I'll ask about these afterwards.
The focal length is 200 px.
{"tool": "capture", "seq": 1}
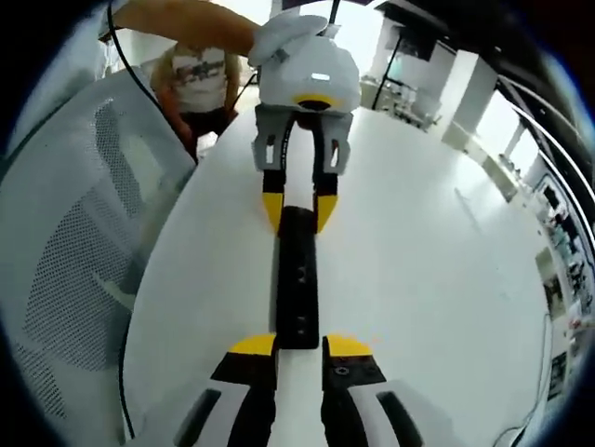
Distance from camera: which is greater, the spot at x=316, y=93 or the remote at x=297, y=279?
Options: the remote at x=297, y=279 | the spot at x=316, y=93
the remote at x=297, y=279
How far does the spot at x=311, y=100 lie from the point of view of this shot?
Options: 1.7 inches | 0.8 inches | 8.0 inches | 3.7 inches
3.7 inches
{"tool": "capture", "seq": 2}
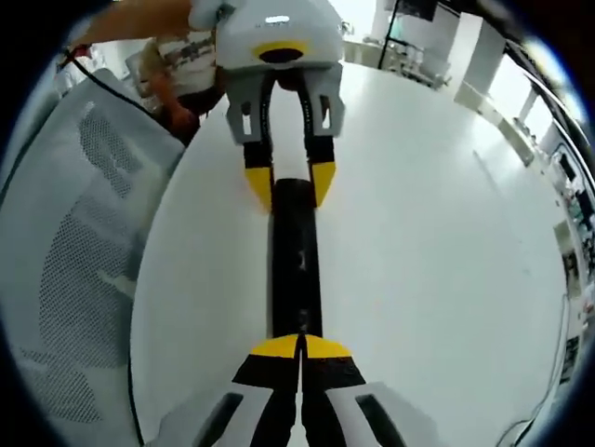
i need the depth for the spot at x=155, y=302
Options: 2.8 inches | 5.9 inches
5.9 inches
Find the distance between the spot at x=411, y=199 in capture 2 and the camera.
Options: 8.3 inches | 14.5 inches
8.3 inches
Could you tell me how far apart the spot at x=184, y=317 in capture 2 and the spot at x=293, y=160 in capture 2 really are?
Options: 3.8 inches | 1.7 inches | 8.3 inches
8.3 inches
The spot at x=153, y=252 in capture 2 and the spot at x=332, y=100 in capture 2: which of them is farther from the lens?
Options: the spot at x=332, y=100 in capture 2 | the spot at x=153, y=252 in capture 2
the spot at x=153, y=252 in capture 2
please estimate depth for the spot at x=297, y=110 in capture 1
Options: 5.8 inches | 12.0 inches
5.8 inches
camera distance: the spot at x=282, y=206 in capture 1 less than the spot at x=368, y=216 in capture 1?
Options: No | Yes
Yes
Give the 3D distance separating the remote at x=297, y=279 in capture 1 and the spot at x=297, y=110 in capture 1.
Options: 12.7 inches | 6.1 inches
6.1 inches
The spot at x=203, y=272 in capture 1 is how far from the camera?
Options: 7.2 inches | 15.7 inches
7.2 inches
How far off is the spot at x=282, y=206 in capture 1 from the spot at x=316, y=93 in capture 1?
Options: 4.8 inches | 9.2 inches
4.8 inches
